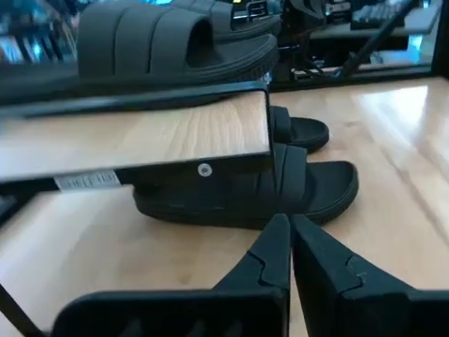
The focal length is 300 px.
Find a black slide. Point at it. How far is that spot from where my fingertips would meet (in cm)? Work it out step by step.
Where the fingertips would meet: at (289, 224), depth: about 11.0 cm
Black slide: at (235, 201), depth: about 32.7 cm
Ahead = object depth - fingertip depth = 32.7 - 11.0 = 21.7 cm
Right of the fingertips: about -3.9 cm
Down from the fingertips: about 1.3 cm
Distance = sqrt(ahead^2 + right^2 + down^2) = sqrt(21.7^2 + (-3.9)^2 + 1.3^2) = 22.1 cm
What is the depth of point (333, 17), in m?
0.54
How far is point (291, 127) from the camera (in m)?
0.49
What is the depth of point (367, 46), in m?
0.68
